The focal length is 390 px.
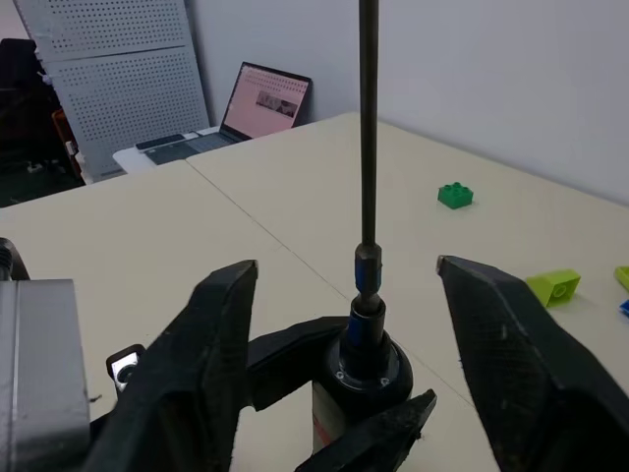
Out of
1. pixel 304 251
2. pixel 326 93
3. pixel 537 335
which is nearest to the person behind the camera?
pixel 537 335

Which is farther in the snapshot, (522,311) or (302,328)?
(302,328)

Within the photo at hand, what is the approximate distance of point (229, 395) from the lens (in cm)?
7.7

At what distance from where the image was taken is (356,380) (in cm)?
13.2

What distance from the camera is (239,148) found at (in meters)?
0.752

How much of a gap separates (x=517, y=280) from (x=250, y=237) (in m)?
0.440

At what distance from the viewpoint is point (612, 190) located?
544 mm

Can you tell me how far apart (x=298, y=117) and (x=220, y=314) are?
1.053m

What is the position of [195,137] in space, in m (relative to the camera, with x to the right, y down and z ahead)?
(-0.391, -0.332, 1.267)

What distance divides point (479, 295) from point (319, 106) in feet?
3.321

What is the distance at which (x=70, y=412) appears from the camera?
0.072 meters

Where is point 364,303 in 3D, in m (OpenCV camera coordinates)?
(0.016, 0.021, 0.119)

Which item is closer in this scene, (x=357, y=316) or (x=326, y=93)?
(x=357, y=316)

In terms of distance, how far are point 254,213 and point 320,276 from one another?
0.169 m

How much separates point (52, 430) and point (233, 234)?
44.3cm

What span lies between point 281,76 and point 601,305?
98.0cm

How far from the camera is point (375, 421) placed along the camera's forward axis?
11.8 cm

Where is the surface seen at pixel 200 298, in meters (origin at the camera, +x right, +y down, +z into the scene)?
(-0.023, 0.013, 0.078)

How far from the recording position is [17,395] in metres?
0.073

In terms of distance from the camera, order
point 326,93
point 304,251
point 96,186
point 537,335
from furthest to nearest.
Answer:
point 326,93 > point 96,186 > point 304,251 > point 537,335

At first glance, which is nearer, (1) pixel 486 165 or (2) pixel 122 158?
(1) pixel 486 165

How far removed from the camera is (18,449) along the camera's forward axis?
69 millimetres

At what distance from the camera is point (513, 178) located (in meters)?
0.608
